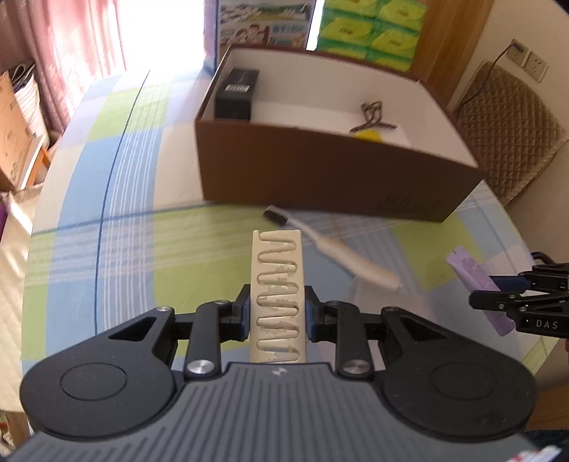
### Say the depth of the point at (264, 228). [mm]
In this image, the depth of the point at (264, 228) is roughly 299 mm.

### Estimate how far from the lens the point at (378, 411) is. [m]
In camera coordinates, the point at (378, 411) has a depth of 0.043 m.

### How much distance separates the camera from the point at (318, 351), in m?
The range from the camera to the point at (318, 351) is 0.231 m.

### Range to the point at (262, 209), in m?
The range from the camera to the point at (262, 209) is 0.312 m.

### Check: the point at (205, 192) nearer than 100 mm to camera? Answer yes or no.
no

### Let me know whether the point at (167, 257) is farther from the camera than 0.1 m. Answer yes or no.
yes

